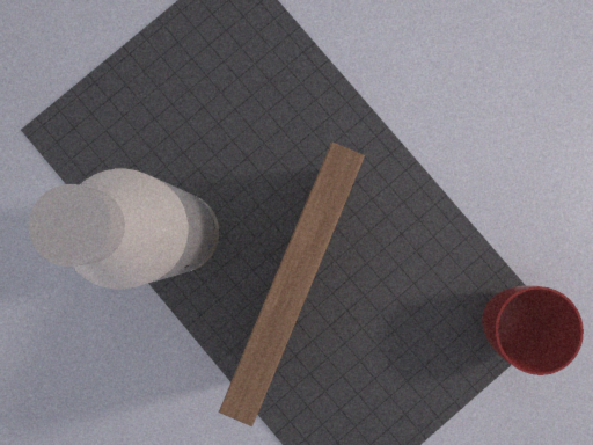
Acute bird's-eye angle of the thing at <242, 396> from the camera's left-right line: 67 deg
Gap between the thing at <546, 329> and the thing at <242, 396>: 11.5 cm
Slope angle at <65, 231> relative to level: 0 deg
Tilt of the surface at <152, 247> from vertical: 27 deg
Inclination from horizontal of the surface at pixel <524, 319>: 0 deg
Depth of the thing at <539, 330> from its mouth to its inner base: 3.8 cm
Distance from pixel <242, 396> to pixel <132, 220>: 10.5 cm
